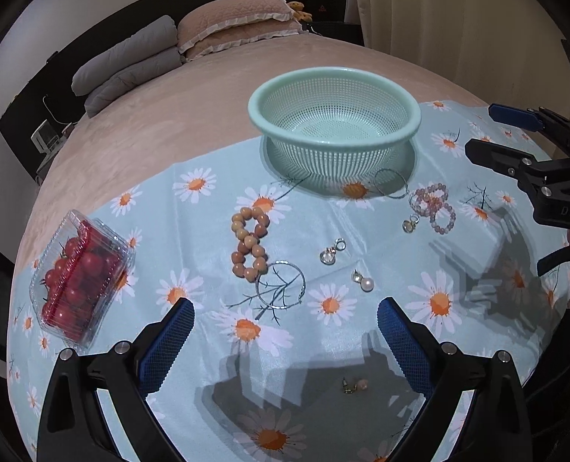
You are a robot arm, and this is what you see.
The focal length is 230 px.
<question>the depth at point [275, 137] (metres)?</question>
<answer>0.209 m</answer>
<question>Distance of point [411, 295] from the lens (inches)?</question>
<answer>7.0 in</answer>
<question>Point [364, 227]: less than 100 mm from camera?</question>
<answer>No</answer>
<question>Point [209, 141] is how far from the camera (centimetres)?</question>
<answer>33.3 cm</answer>
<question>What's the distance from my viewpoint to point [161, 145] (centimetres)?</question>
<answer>35.5 cm</answer>
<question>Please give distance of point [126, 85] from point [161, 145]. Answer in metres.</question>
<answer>0.954 m</answer>
